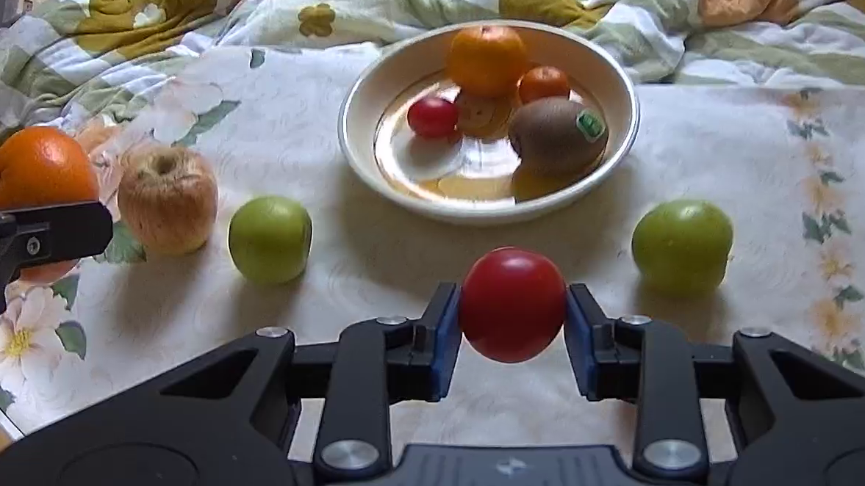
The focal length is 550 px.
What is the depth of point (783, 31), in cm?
79.7
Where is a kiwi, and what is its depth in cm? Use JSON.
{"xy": [557, 138], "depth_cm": 31.5}
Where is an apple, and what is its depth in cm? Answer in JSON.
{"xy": [167, 198], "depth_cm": 27.7}
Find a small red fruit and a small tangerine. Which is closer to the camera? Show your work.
Small red fruit: pixel (513, 314), depth ≈ 12.6 cm
Small tangerine: pixel (544, 84), depth ≈ 36.5 cm
Compare the depths: 12.6 < 36.5
Closer: small red fruit
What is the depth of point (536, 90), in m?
0.37
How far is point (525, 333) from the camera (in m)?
0.13
